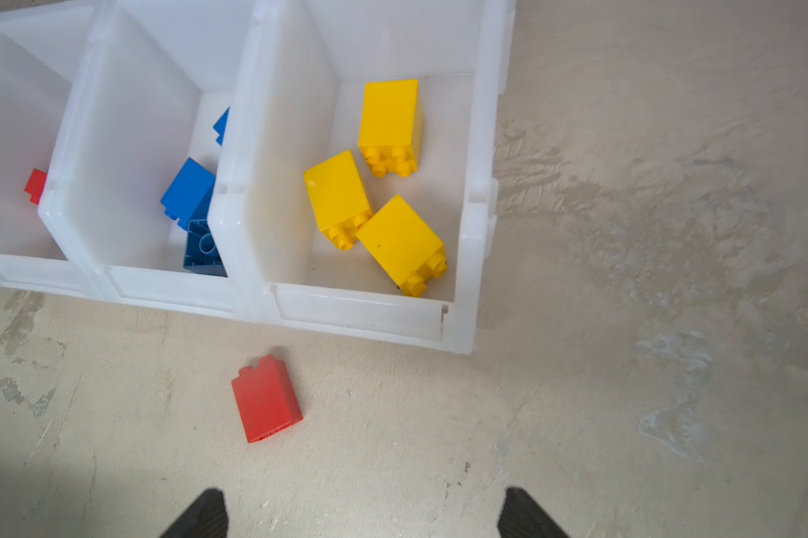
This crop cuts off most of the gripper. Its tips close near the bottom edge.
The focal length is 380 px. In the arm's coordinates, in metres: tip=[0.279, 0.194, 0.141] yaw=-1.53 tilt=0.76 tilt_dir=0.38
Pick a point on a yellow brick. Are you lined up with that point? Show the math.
Yellow brick: at (405, 246)
Spot straight below the gripper: (427, 452)
Error right in the picture ≈ -0.002 m
Error up in the picture ≈ 0.101 m
Picture right, in the arm's axes = (cos(yaw), sin(yaw)) = (cos(-1.53), sin(-1.53)) = (0.041, -0.999)
Picture up, in the arm's axes = (-sin(yaw), cos(yaw)) = (0.999, 0.041)
Move = error right · picture right + error up · picture up = -0.002 · (0.041, -0.999) + 0.101 · (0.999, 0.041) = (0.101, 0.006) m
Target = tip + move = (0.279, 0.194) + (0.101, 0.006) = (0.380, 0.200) m
Distance to move = √(0.101² + 0.006²) = 0.101 m
Lined up (within 0.02 m)? 0.101 ≥ 0.02, so no
